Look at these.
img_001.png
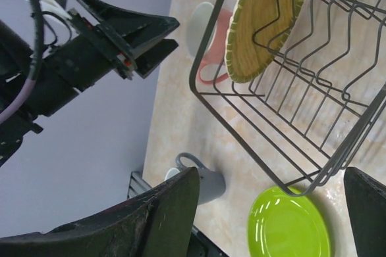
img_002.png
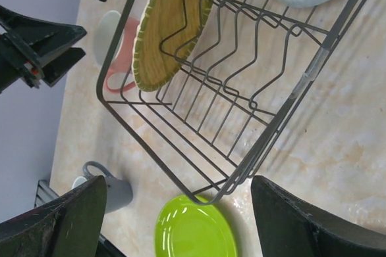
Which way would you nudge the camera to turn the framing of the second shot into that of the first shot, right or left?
Left.

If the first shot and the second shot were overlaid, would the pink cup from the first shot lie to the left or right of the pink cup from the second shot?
Right.

